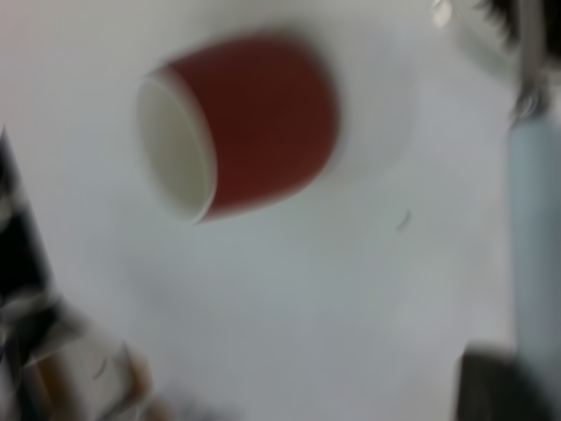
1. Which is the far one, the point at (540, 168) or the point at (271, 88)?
The point at (271, 88).
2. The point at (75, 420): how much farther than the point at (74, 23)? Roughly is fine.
About 265 cm.
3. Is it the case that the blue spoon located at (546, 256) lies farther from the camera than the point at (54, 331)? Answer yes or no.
No.
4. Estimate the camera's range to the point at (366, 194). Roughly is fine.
About 38 cm.
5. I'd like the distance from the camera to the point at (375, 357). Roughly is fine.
About 42 cm.
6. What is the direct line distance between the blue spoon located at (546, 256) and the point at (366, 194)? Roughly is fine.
About 26 cm.
